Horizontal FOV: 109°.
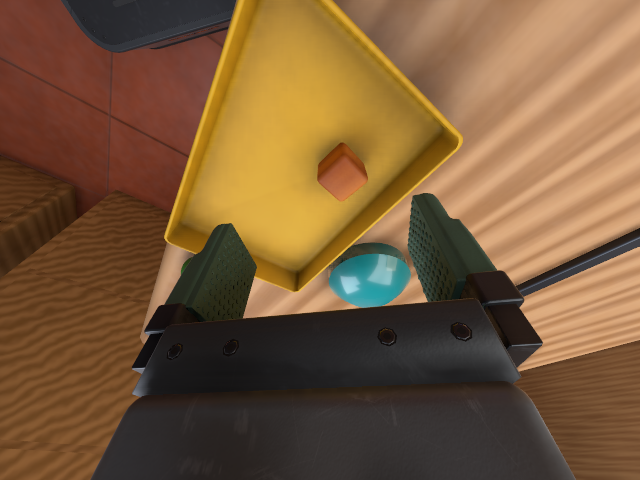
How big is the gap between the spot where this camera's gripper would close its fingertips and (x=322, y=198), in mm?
94

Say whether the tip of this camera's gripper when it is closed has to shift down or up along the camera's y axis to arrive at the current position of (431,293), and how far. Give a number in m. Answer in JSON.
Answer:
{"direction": "down", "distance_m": 0.026}

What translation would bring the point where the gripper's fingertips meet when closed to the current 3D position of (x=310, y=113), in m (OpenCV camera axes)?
(-0.009, -0.091, 0.037)

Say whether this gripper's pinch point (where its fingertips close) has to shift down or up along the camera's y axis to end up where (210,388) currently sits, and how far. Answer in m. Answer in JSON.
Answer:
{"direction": "down", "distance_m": 0.040}

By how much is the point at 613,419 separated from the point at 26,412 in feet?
12.814

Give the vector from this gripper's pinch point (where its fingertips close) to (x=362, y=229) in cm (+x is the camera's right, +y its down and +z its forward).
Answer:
(3.7, -0.7, 7.8)

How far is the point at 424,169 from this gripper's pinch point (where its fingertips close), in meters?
0.100

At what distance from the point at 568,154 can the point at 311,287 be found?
11.49 inches

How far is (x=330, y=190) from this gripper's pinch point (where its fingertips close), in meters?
0.059

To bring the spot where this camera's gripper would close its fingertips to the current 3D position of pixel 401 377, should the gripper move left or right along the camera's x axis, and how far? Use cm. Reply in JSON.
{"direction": "right", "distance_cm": 1.6}

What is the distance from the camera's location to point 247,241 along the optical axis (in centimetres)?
25.8

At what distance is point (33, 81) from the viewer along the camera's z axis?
81.9 cm

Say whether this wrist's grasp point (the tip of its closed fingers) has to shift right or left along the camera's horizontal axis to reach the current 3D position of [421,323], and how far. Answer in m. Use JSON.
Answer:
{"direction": "right", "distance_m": 0.024}

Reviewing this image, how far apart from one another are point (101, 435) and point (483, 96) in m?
1.091

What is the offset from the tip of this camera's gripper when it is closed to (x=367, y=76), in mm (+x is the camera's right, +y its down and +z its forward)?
(30, -107, 21)

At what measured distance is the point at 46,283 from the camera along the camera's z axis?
0.771m

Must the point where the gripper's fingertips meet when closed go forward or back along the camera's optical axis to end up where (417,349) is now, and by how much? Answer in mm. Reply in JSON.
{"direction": "back", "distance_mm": 76}

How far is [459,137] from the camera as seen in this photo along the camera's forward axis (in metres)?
0.150

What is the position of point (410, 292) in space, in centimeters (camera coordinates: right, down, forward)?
(13.0, 7.6, 32.9)

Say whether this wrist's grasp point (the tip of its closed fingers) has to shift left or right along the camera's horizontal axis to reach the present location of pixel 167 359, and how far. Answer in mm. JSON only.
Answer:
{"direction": "left", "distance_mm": 46}
